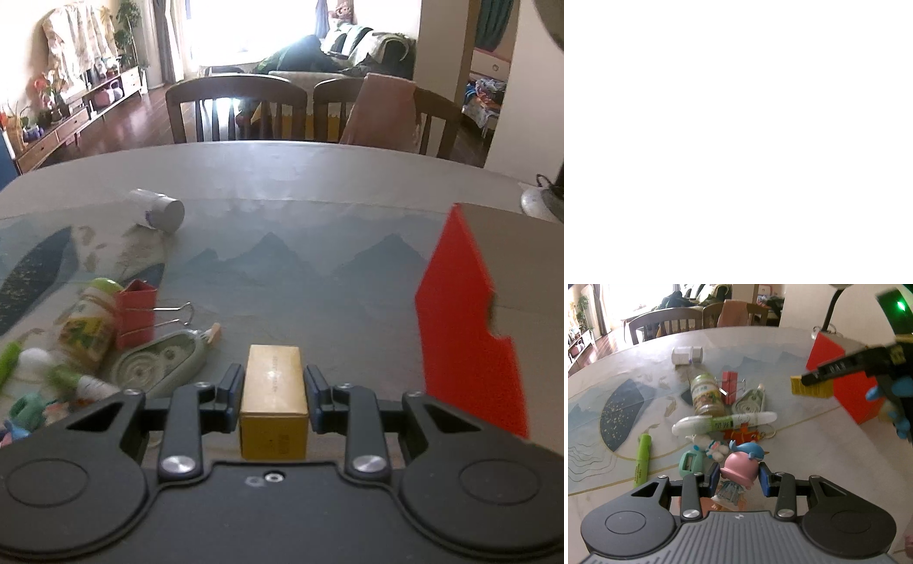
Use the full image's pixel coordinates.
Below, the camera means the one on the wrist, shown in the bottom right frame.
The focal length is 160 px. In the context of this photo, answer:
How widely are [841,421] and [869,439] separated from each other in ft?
0.260

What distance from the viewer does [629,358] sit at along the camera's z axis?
1.155ft

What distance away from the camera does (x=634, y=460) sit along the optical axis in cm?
18.7

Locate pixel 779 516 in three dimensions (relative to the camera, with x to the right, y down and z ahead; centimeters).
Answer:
(1.7, 3.6, 5.7)

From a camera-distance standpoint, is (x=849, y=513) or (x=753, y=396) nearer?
(x=849, y=513)

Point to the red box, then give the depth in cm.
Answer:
(848, 396), 27.5 cm

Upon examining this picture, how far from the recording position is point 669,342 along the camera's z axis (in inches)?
16.19

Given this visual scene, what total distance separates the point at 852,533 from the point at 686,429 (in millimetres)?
188

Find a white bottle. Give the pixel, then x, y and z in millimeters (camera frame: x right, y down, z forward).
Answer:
[686, 355], at (-111, -153, 307)

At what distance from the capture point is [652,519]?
0.171 ft

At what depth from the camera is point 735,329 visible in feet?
1.655

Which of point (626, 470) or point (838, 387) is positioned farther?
point (838, 387)

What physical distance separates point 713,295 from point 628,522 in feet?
6.874

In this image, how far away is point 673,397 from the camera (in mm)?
266

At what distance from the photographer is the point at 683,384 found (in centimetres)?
29.0

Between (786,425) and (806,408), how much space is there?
0.067 meters

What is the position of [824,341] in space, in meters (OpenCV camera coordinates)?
(0.190, -0.192, 0.288)

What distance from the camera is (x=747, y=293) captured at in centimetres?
150.7

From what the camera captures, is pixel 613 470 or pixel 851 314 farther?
pixel 851 314
